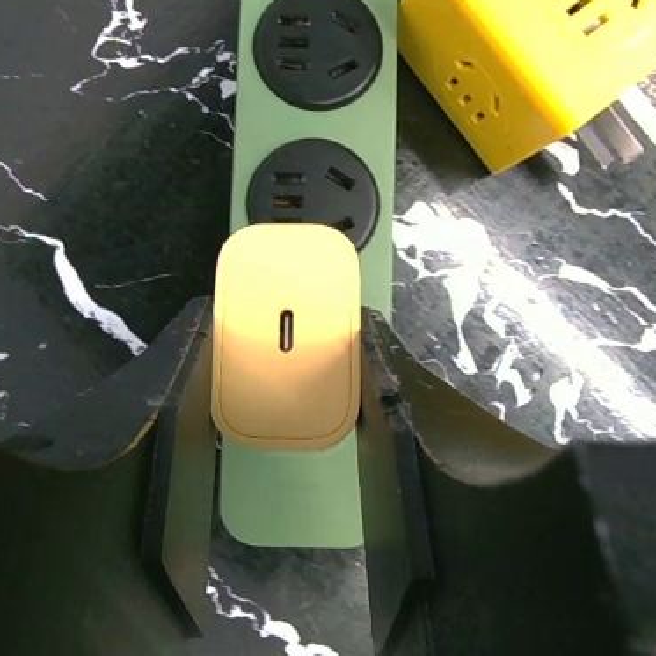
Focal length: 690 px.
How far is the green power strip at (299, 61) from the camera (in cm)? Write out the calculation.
Real size: about 4.4 cm
Edge pixels: (239, 60), (396, 64)
Size in pixels = sqrt((396 - 239)^2 + (64 - 60)^2) = 157 px
Distance = focal length * real size / size in pixels = 690 * 4.4 / 157 = 19.3 cm
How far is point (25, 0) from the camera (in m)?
0.221
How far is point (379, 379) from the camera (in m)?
0.104
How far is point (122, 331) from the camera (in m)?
0.213
